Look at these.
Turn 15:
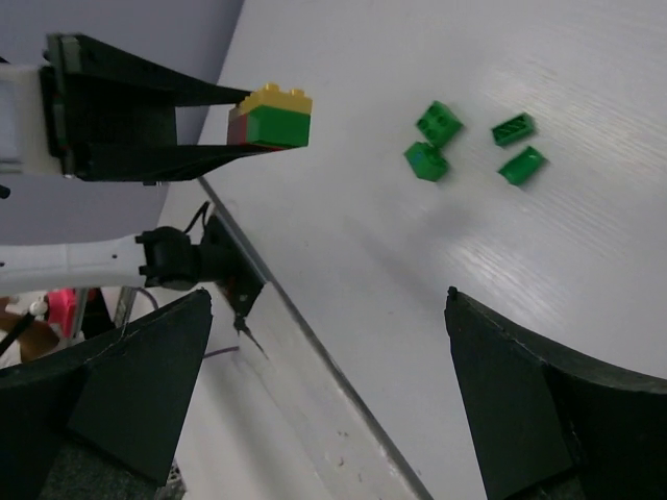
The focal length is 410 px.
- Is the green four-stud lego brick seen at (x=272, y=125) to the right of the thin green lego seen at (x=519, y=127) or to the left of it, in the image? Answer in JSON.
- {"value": "left"}
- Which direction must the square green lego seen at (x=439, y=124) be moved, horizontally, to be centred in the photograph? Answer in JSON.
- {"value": "left"}
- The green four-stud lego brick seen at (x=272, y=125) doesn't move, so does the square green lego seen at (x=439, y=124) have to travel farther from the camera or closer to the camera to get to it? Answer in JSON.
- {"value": "closer"}
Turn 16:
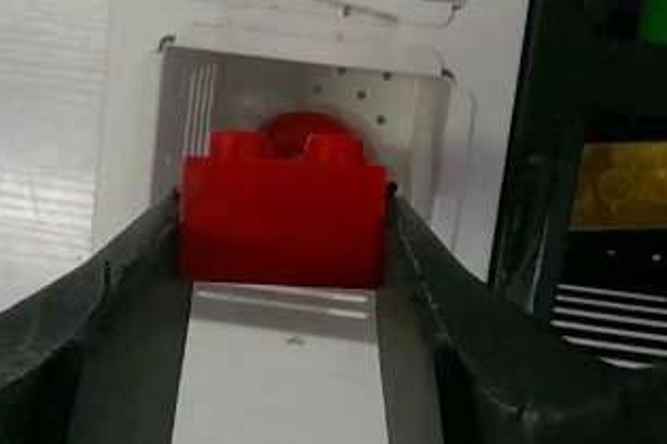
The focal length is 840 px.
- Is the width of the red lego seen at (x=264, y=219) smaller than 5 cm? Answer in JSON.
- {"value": true}
